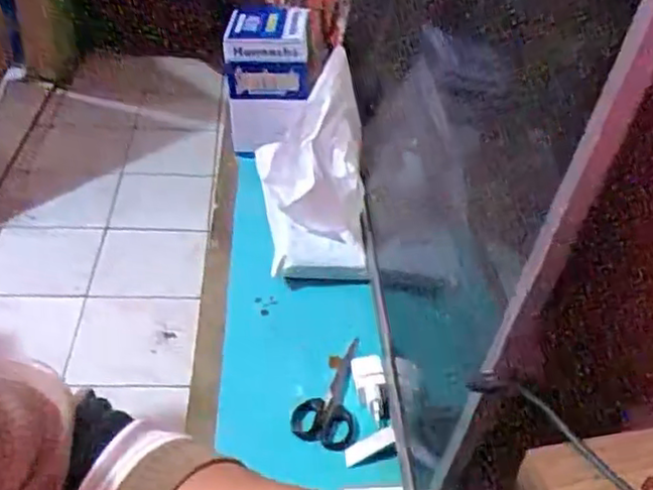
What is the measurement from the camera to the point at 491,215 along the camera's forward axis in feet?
2.95

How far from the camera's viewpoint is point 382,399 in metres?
0.72

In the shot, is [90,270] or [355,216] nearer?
[355,216]

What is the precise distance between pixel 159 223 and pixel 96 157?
0.24m

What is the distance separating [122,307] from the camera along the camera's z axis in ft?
6.11

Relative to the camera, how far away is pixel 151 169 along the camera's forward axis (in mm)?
1814

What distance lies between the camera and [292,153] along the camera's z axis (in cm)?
91.7

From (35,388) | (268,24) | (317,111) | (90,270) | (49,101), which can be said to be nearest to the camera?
(35,388)

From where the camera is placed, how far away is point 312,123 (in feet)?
2.90

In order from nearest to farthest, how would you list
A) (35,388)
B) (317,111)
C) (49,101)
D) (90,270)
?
(35,388), (317,111), (49,101), (90,270)

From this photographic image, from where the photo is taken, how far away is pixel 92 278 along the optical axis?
1.93m

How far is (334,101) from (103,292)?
1244mm

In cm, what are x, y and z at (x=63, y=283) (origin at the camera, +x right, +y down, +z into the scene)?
(-72.1, 10.7, 191.3)

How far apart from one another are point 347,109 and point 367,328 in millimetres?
277

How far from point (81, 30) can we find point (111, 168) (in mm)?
484

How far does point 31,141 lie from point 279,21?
0.96m

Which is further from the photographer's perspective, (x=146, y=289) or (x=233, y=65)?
(x=146, y=289)

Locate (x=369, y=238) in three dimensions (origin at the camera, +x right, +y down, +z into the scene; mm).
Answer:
(55, -8, 897)

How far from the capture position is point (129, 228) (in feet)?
6.23

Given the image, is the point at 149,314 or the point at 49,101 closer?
the point at 49,101

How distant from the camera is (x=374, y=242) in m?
0.90

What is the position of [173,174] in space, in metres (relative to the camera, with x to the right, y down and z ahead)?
(-0.398, -0.183, 1.816)

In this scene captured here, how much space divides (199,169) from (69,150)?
35.2 cm
